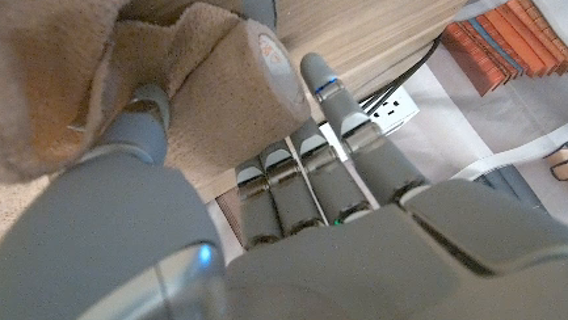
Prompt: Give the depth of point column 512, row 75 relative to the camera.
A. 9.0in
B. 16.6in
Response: B.

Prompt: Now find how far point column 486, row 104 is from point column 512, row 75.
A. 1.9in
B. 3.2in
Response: A.

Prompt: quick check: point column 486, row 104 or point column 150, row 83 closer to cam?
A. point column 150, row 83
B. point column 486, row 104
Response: A.

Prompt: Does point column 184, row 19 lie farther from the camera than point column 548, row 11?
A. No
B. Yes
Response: A.

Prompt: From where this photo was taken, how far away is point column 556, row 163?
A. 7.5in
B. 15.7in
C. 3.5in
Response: B.

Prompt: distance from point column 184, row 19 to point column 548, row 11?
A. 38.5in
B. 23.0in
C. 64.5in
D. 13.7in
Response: B.

